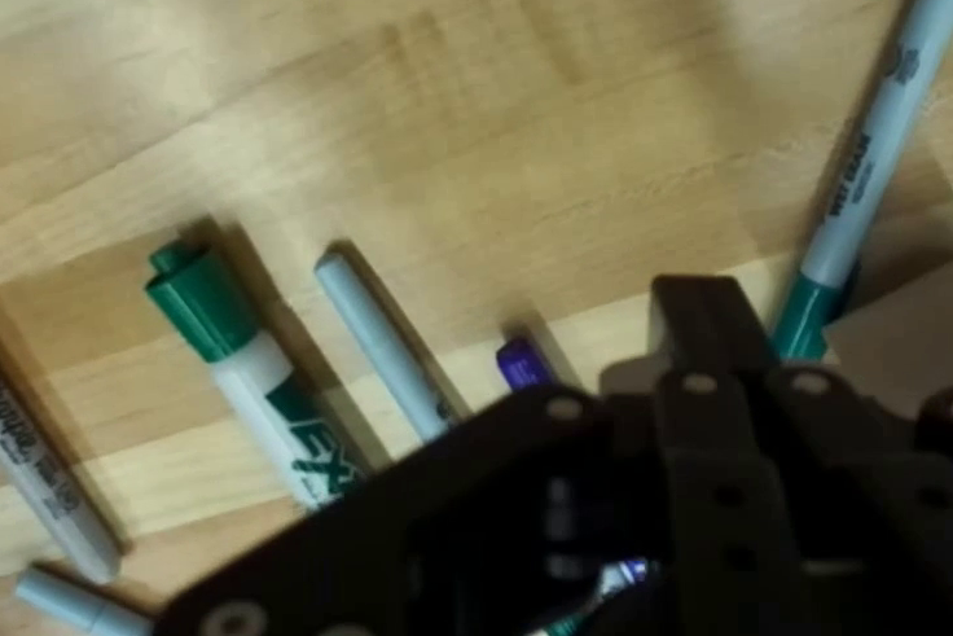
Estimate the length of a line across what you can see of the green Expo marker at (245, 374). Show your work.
Physical span ≈ 1.6 cm
Edges: (223, 391), (281, 350)
Span in the image = √((281 - 223)² + (391 - 350)²) = 71 px
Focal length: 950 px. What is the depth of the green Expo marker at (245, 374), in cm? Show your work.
Distance = focal length × physical span / span in the image = 950 × 1.6 / 71 = 21.4 cm
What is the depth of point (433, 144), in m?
0.22
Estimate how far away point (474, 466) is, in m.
0.11
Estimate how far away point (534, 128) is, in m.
0.22
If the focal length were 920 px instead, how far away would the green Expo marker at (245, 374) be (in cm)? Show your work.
Distance = focal length × physical span / span in the image = 920 × 1.6 / 71 = 20.7 cm
